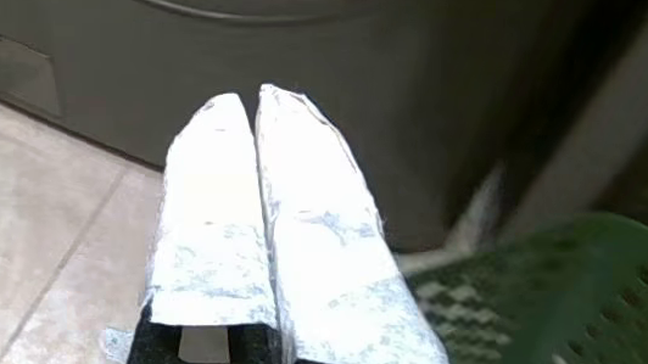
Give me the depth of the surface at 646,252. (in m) 0.63 metres.
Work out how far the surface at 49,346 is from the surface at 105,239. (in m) I'd say 0.13 metres.
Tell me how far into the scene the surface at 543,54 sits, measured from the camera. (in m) 0.65 metres.
